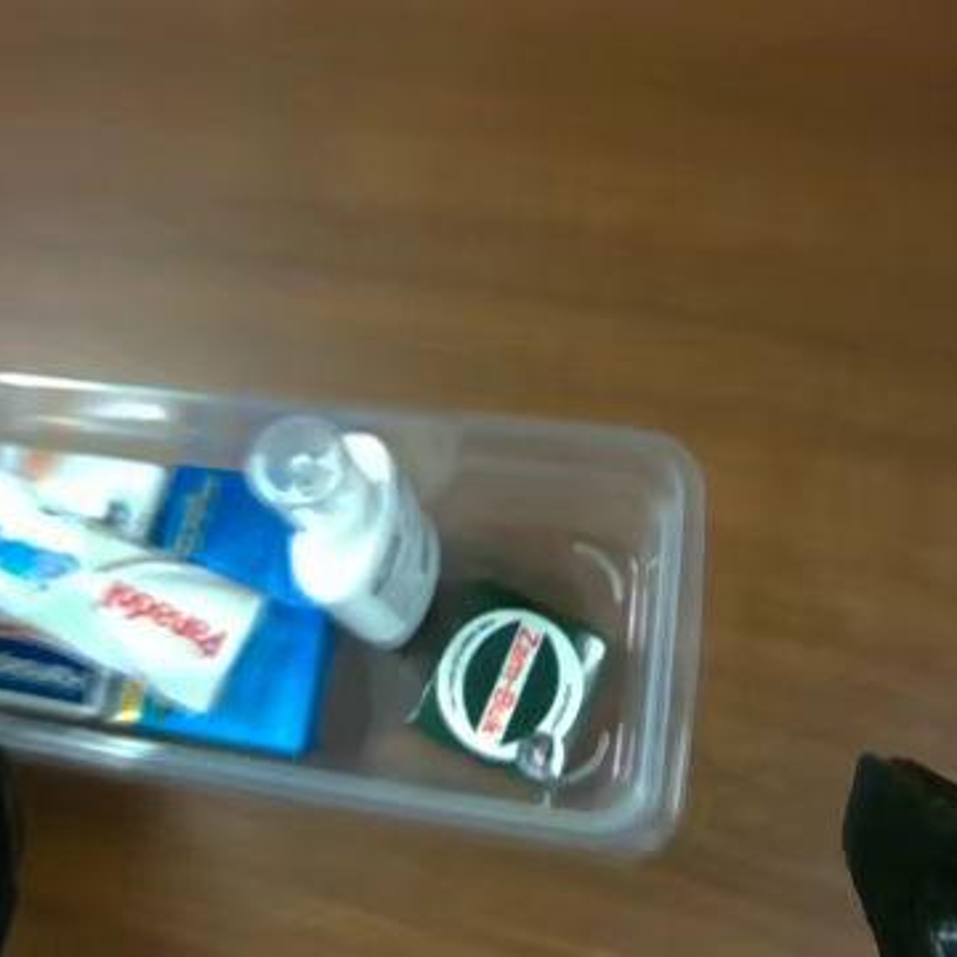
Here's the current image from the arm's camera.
To grasp the bottle, the jaws have to slide left.
Counting only the direction the gripper points, the bottle is ahead of the jaw tips by 15 centimetres.
